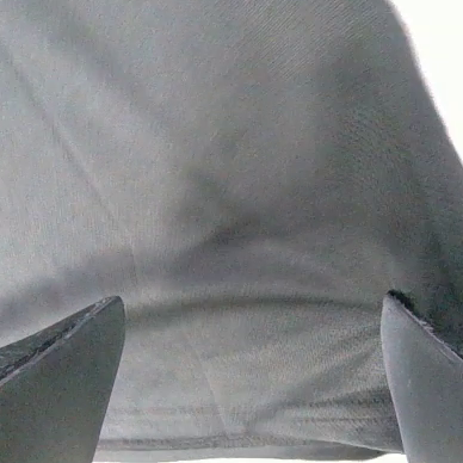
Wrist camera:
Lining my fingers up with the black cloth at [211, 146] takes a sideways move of 11 mm to the left.
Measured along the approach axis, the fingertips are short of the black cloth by 31 mm.
